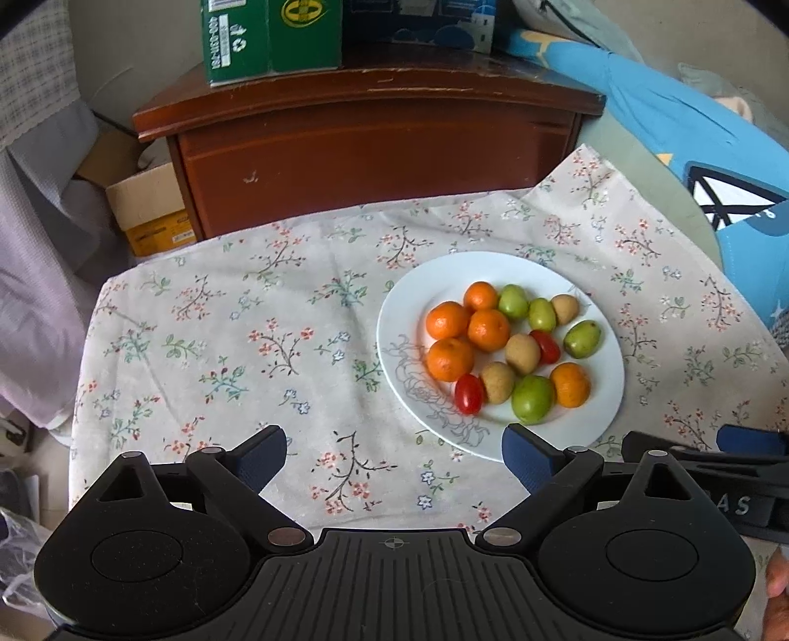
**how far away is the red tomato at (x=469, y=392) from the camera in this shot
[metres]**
0.238 metres, roughly.

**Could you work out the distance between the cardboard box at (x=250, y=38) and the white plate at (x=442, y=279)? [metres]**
Just about 0.273 metres.

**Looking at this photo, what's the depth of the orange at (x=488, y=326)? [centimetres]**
Somewhere near 26.7 centimetres.

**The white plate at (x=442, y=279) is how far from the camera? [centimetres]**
32.4 centimetres from the camera.

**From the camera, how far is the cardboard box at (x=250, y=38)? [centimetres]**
Somewhere near 20.3 centimetres.

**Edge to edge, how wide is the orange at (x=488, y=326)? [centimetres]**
Around 3.2 centimetres, I'd say.

